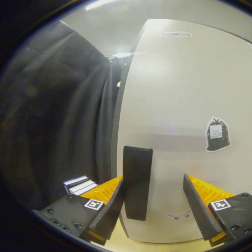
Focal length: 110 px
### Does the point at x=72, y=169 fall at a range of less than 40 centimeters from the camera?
no

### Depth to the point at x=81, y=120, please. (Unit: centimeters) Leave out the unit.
71.4

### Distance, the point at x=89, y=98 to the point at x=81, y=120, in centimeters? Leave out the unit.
17.1

